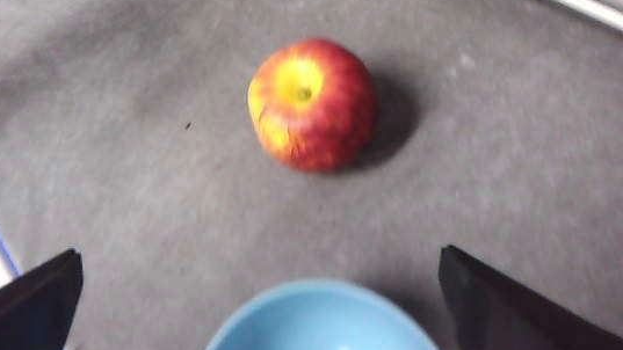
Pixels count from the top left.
Operator: teleop check: sideways distance from claw to the apple (metres)? Digits only. Use signs: + is right.
Robot: +0.027
Operator: Robot, how far forward along the tool axis is the blue bowl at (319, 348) from your fingertips (metres)? Digits only.
Robot: 0.107
Operator: wrist camera: gripper needs up or down to point at the blue bowl?
Robot: down
Operator: Find the left/right offset of the blue bowl relative to the tips of the gripper. Use metres. Digits only. Count right as positive.
Robot: +0.029
